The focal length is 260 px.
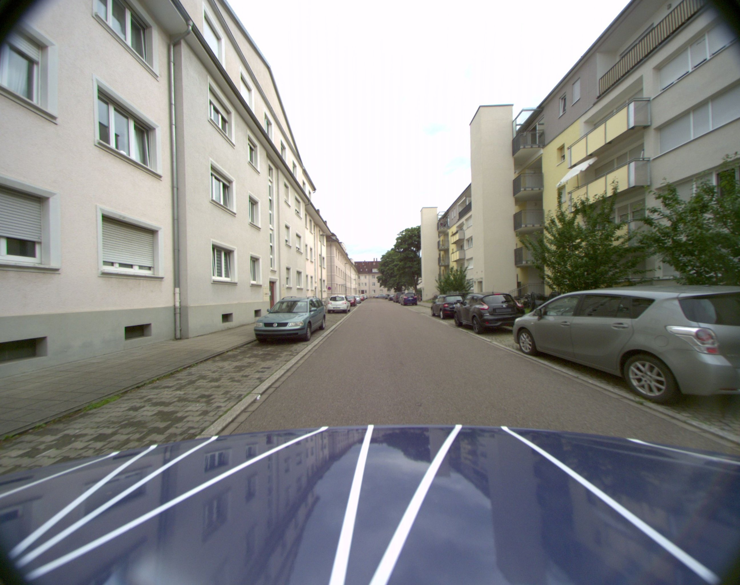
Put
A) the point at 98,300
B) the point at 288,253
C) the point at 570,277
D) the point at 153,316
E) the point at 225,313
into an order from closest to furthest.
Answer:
1. the point at 98,300
2. the point at 153,316
3. the point at 225,313
4. the point at 570,277
5. the point at 288,253

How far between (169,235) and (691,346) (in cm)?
1190

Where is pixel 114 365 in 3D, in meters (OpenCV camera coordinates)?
(-5.89, 1.59, 5.95)

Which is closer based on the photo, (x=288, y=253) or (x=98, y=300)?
(x=98, y=300)

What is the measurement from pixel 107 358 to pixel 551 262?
1673 cm

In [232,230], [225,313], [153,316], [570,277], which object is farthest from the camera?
[570,277]

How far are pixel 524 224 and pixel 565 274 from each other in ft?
27.4

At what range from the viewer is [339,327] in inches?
520

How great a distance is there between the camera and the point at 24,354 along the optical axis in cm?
499

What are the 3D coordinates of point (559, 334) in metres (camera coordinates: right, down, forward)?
(3.76, 0.77, 5.20)

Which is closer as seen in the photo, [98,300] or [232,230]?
[98,300]

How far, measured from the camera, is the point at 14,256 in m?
5.42

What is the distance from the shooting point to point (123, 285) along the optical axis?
267 inches

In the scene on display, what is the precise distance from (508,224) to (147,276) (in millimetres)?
22305

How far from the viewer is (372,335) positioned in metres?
10.2

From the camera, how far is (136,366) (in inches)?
232

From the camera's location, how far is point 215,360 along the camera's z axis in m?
6.65

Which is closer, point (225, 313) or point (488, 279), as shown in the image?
point (225, 313)

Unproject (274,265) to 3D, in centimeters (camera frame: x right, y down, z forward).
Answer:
(-620, -193, 1667)

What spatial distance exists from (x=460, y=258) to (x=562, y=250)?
78.2 ft

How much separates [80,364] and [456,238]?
125ft

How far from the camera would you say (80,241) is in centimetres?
580

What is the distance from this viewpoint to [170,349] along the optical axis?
24.9ft
